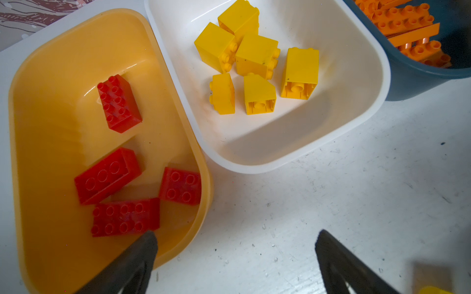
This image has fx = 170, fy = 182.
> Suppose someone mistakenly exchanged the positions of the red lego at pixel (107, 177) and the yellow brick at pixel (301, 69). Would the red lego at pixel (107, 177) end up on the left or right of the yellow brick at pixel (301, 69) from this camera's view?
Right
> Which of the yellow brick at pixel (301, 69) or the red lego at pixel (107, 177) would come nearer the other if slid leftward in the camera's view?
The yellow brick
